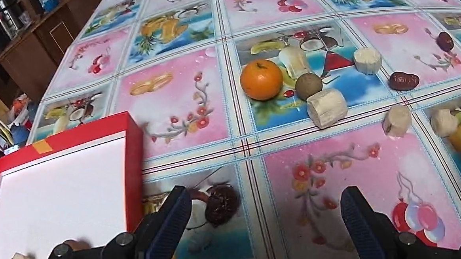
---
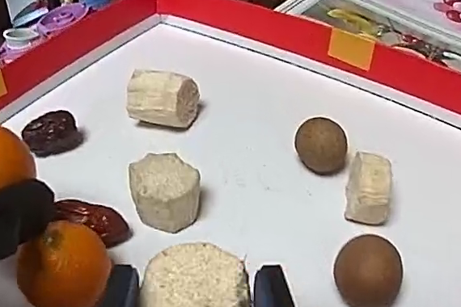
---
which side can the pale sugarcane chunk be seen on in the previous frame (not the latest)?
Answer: Right
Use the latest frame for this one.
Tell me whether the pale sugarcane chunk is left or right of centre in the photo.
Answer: Left
